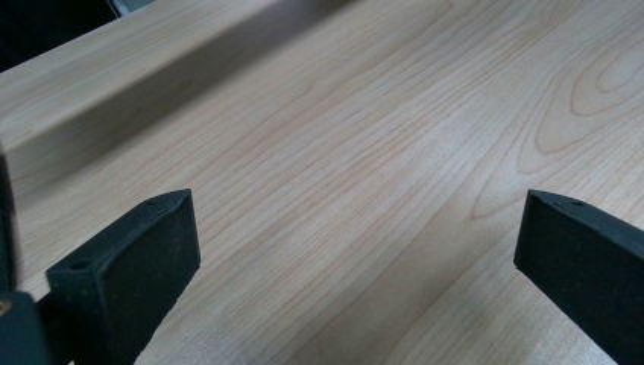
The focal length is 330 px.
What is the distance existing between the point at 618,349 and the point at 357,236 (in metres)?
0.078

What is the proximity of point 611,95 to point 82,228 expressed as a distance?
0.835ft

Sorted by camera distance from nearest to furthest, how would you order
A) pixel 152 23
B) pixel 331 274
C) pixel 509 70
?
pixel 331 274, pixel 509 70, pixel 152 23

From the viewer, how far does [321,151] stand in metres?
0.161

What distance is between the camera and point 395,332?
102mm

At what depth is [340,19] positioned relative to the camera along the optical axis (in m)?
0.254

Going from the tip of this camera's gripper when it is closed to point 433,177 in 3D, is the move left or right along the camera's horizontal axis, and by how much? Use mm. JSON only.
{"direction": "right", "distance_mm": 37}

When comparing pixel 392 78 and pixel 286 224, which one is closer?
pixel 286 224

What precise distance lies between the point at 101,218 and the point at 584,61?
25.5cm

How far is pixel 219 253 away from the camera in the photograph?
13.3 centimetres

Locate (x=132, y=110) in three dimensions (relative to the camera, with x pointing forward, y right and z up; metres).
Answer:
(0.221, -0.128, 0.049)

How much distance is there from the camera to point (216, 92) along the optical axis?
0.216m

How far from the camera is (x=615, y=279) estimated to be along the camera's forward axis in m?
0.062

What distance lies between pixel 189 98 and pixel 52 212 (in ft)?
0.329

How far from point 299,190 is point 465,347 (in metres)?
0.085

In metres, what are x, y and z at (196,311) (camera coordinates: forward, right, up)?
(0.118, -0.045, -0.046)

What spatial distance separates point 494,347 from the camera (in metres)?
0.094

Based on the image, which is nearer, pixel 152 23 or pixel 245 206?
pixel 245 206

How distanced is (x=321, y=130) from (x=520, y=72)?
0.359 ft

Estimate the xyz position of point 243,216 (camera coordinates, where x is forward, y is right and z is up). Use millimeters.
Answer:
(143, -34, -15)

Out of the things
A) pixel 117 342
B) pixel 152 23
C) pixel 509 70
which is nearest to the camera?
pixel 117 342

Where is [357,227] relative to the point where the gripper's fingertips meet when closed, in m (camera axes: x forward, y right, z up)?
(0.015, 0.004, -0.010)

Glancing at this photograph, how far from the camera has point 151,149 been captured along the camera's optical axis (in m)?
0.187

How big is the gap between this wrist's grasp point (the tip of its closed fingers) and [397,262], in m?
0.027

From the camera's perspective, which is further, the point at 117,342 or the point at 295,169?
the point at 295,169

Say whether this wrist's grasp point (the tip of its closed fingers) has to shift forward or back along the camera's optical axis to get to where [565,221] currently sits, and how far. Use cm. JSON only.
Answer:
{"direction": "back", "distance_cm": 4.2}

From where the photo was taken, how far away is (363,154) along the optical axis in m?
0.154
